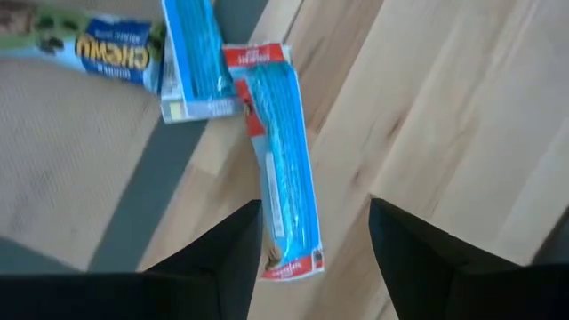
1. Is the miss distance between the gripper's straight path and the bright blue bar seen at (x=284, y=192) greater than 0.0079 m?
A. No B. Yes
B
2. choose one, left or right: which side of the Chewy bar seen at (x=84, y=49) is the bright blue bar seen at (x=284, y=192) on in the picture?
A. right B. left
A
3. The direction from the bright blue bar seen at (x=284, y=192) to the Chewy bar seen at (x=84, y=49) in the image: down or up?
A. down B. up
B
